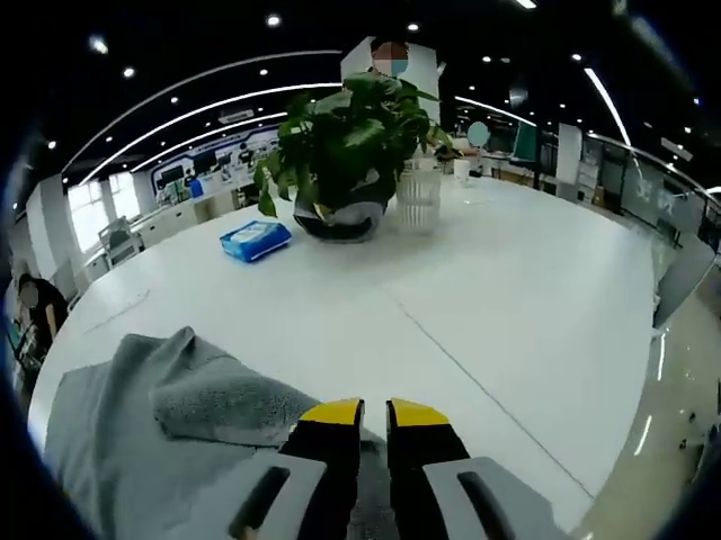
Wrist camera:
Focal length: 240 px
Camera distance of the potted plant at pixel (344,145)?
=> 28.9 centimeters.
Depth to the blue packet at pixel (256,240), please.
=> 40.1 centimeters.
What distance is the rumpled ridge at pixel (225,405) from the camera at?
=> 15.3 centimeters.
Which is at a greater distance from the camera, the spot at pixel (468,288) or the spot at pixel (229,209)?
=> The spot at pixel (229,209).
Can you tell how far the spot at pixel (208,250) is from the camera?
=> 50.4 centimeters.
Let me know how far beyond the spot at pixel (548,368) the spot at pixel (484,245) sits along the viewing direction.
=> 20.9 centimeters.
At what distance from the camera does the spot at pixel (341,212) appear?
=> 37.6 centimeters.
